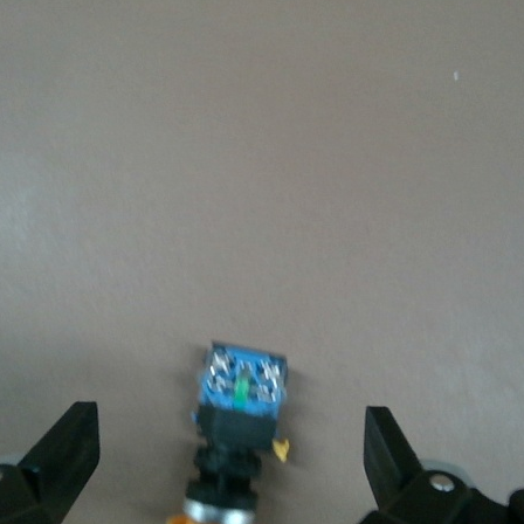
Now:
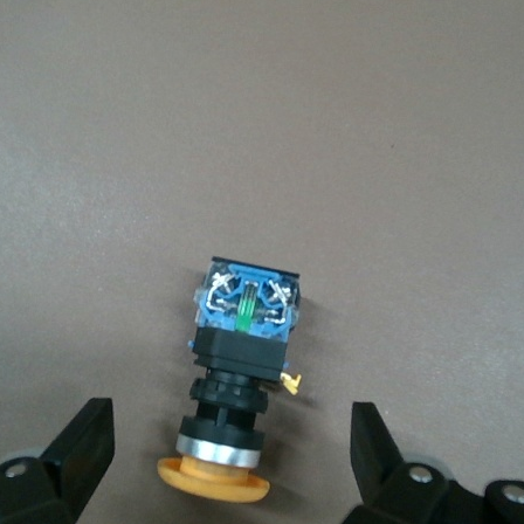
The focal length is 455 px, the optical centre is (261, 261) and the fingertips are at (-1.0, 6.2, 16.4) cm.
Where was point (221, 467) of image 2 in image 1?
out of view
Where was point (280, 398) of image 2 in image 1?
[271, 463]
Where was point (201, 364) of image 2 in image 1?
[203, 438]
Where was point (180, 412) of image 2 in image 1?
[185, 479]
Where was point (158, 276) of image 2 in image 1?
[163, 351]
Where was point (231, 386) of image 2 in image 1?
[229, 457]
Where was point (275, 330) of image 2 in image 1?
[267, 407]
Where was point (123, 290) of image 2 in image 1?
[132, 364]
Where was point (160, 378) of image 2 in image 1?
[167, 447]
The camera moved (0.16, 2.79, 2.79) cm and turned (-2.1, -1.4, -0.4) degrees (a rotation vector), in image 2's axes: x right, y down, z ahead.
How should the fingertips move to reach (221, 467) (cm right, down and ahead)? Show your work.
Match in image 1: out of view, so can't triangulate
Depth by eye ≈ 14.2 cm
Right of the camera = (x - centre x) × depth / focal length = (221 - 261) × 14.2 / 455 = -1.2 cm
Down from the camera = (y - centre y) × depth / focal length = (467 - 261) × 14.2 / 455 = 6.4 cm
Offset = (right, down, depth) - fingertips = (-1.2, 6.4, 14.2) - (-1.0, 6.2, 16.4) = (-0.2, 0.2, -2.2) cm
If I closed now, would that point be between the fingertips? yes
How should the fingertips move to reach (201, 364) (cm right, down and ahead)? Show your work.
Match in image 1: (203, 438)
Lens distortion: small
Without the rotation = (203, 438) rotated by (2.1, 1.4, 0.4) degrees = (214, 418)
Disparity in y = 418 - 364 = 54 px
Pixels from centre = 418 - 261 = 157 px
Depth = (focal length × move down - pixels from centre × move ahead) / disparity = (455 × 2.79 - 157 × 2.79) / 54 = (1269.45 - 438.03) / 54 = 831.42 / 54 = 15.4 cm
Right of the camera = (x - centre x) × depth / focal length = (201 - 261) × 15.4 / 455 = -2.0 cm
Down from the camera = (y - centre y) × depth / focal length = (364 - 261) × 15.4 / 455 = 3.5 cm
Offset = (right, down, depth) - fingertips = (-2.0, 3.5, 15.4) - (-1.0, 6.2, 16.4) = (-1.0, -2.7, -1.0) cm
If I closed now, would that point be between the fingertips? no
